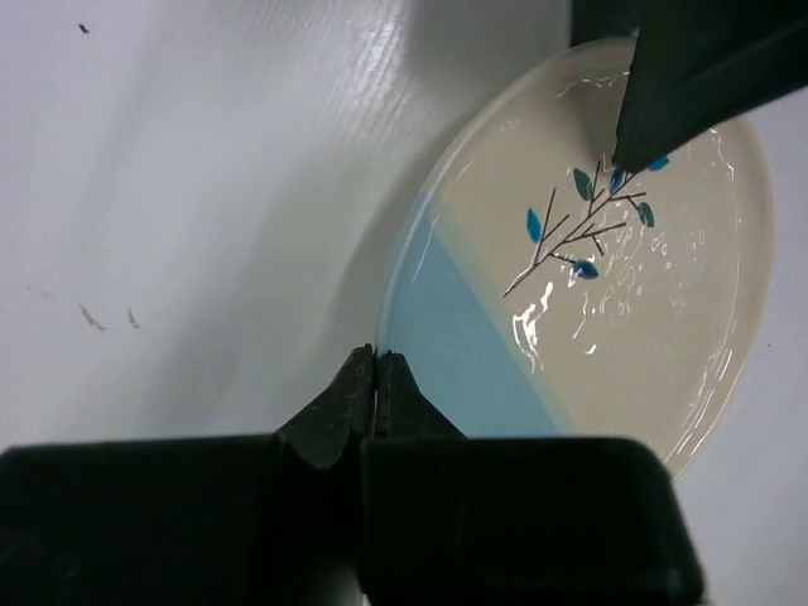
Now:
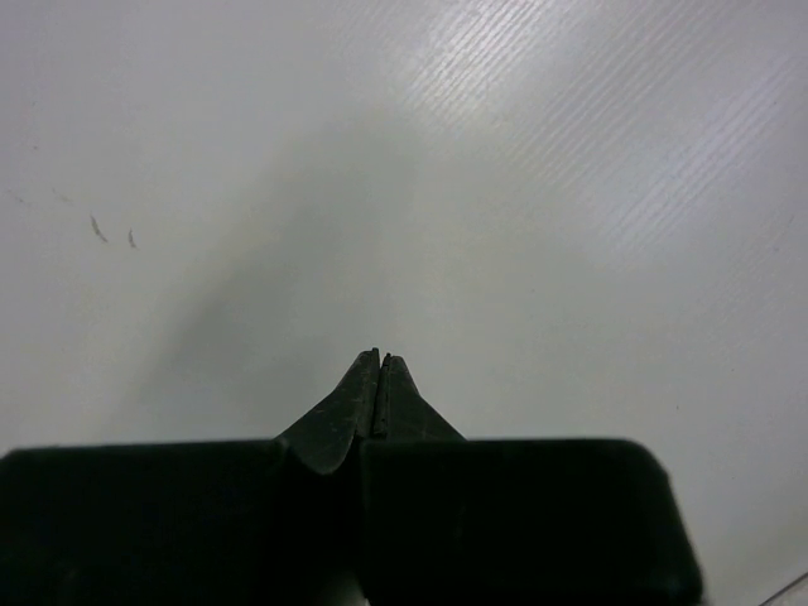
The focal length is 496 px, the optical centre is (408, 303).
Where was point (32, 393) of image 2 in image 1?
hidden
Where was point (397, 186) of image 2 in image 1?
[420, 181]
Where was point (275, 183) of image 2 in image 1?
[284, 213]
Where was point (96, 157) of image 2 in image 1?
[70, 235]
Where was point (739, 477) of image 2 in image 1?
out of view
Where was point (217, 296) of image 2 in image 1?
[247, 357]
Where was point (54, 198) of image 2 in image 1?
[32, 295]
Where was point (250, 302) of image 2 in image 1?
[286, 355]
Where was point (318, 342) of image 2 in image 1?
hidden
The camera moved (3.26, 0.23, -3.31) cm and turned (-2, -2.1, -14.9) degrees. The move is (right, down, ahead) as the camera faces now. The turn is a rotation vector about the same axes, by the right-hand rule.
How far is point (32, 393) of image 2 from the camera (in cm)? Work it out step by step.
Match in image 1: hidden, so can't triangulate
Depth by eye ≈ 27.1 cm
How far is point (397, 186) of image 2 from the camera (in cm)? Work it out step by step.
Match in image 1: (420, 181)
Lens distortion: small
Corrected for the turn = (420, 181) rotated by (2, 2.1, 14.9) degrees = (472, 172)
Disparity in x = 472 − 397 = 75 px
Pixels from centre = 472 − 408 = 64 px
Depth = (focal length × move right − pixels from centre × move ahead) ÷ disparity = (496 × 3.26 − 64 × (-3.31)) ÷ 75 = (1616.96 − (-211.84)) ÷ 75 = 1828.8 ÷ 75 = 24.4 cm
